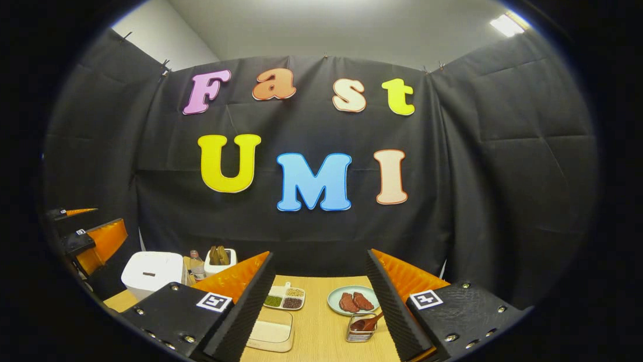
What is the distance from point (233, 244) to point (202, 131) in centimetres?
68.7

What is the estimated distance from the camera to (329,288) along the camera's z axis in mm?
664

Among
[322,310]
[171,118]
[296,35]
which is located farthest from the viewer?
[296,35]

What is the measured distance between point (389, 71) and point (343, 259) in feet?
4.260

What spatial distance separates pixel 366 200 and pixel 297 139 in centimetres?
46.9

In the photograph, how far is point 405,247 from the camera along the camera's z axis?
86.7 cm

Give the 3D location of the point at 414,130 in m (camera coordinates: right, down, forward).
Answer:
(0.531, -0.323, 0.939)

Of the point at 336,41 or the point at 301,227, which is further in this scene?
the point at 336,41

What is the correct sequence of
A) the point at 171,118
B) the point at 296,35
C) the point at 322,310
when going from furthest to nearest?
the point at 296,35, the point at 171,118, the point at 322,310

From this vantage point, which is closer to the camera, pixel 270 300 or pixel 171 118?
pixel 270 300

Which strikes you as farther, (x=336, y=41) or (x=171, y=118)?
(x=336, y=41)

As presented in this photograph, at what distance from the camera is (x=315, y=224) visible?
0.869 meters

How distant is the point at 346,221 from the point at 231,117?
835mm

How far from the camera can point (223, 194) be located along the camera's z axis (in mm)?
828

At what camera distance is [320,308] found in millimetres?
525

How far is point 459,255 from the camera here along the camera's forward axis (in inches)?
26.22

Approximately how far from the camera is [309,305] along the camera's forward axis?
1.785 feet

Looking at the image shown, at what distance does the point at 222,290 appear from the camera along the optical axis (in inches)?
3.12

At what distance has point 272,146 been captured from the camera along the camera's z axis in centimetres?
86.2

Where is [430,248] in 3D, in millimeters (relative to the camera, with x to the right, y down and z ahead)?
(579, 411, 818)

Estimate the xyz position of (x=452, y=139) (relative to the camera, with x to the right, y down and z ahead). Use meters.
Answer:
(0.730, -0.259, 0.839)

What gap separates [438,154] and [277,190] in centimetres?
88.5

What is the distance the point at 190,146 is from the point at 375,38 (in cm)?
217.5
